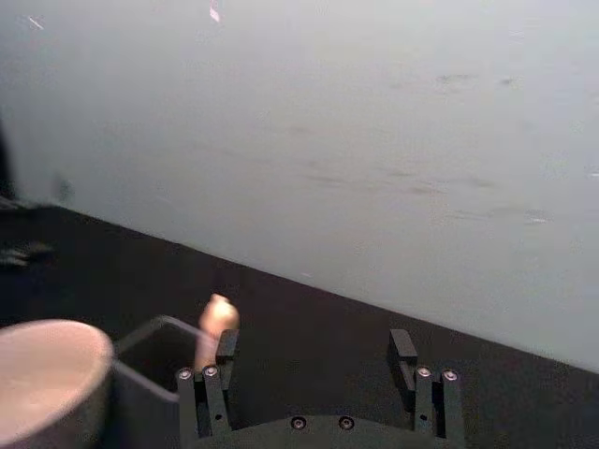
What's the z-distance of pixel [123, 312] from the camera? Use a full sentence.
Pixel [123, 312] has a depth from the camera of 18.6 in.
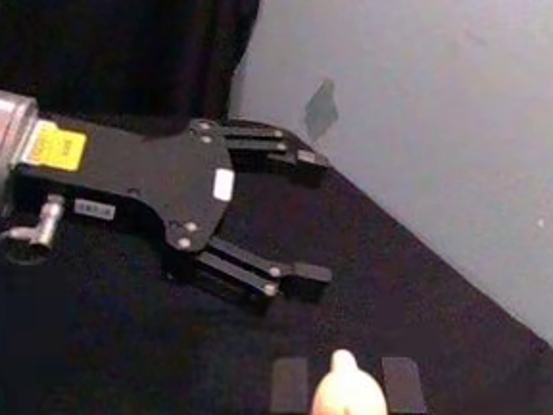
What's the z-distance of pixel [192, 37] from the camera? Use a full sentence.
Pixel [192, 37] has a depth from the camera of 38.1 in.
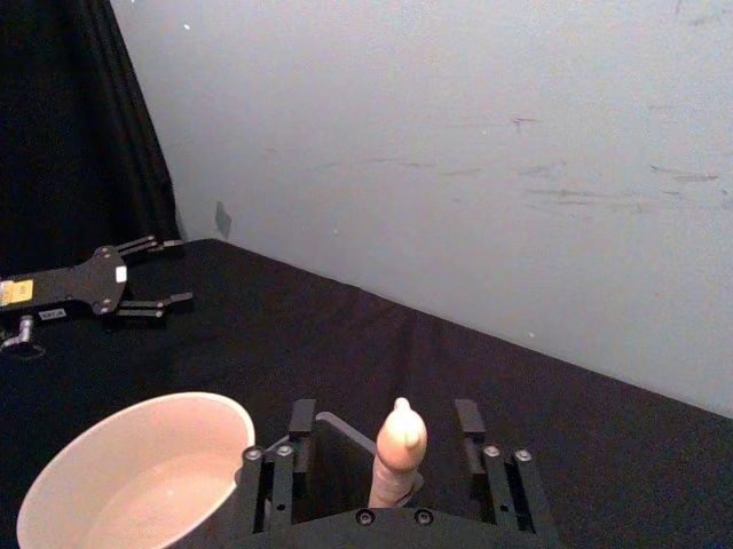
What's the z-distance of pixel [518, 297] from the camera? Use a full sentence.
Pixel [518, 297] has a depth from the camera of 17.5 in.
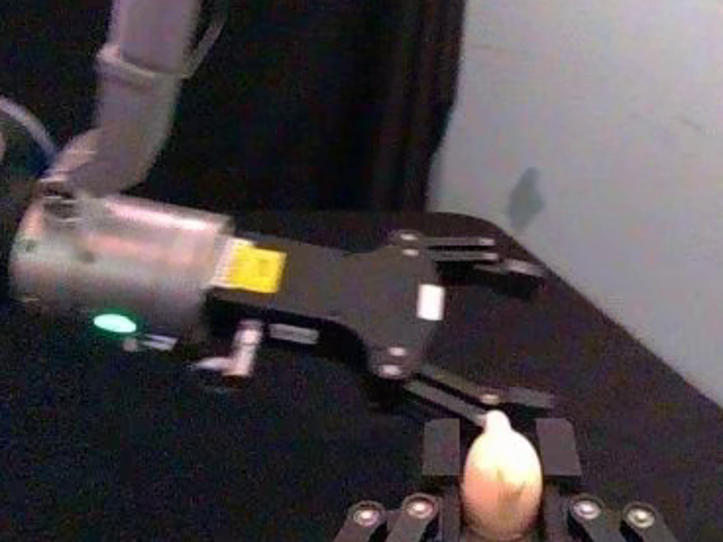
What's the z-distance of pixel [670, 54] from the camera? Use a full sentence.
Pixel [670, 54] has a depth from the camera of 22.6 in.
